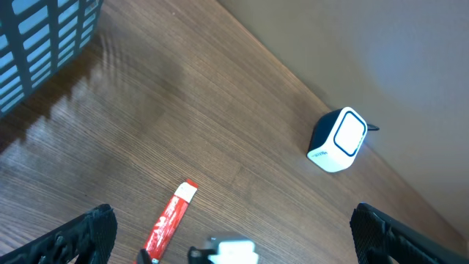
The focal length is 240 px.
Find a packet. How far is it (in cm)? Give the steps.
Position in the image: (170, 218)
Opposite edges: (160, 215), (178, 224)
Apparent size = √((178 - 160)² + (224 - 215)²) = 20 px
Real size ≈ 2.8 cm
Distance = focal length × real size / apparent size = 240 × 2.8 / 20 = 33.6 cm
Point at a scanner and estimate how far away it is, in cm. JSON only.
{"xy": [338, 139], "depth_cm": 48.9}
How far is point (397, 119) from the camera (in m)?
0.565
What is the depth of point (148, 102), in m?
0.370
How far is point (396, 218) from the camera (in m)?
0.649
